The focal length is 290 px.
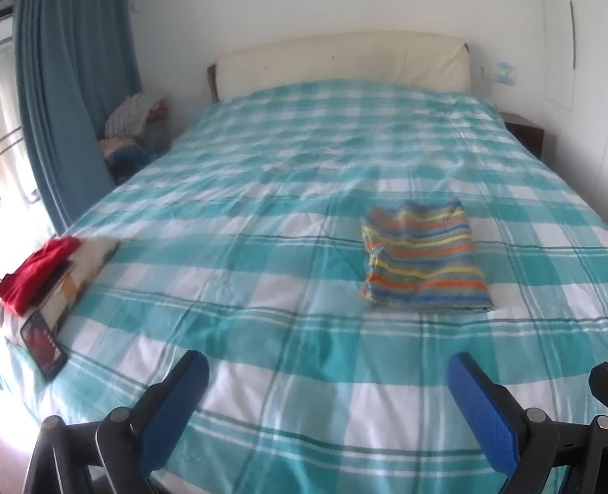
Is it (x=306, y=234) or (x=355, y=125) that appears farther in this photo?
(x=355, y=125)

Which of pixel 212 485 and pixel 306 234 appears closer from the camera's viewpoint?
pixel 212 485

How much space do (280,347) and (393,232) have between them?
0.898 ft

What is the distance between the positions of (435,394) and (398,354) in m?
0.07

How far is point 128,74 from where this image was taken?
1767 mm

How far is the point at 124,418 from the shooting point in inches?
2.40

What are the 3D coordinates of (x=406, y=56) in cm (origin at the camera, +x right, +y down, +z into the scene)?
(57.8, -115.2, 134.3)

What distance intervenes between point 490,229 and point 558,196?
1.038 feet

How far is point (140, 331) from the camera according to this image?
15.78 inches

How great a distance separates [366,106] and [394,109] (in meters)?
0.15

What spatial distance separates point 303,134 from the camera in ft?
3.89

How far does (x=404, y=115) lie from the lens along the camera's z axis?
1.23m

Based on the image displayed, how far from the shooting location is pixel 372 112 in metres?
1.30

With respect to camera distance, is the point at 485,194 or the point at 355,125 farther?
the point at 355,125

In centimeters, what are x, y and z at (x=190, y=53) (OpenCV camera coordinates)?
(-89.8, -150.3, 170.7)

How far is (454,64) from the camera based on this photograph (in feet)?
4.20

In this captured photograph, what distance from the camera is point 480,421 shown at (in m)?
0.07
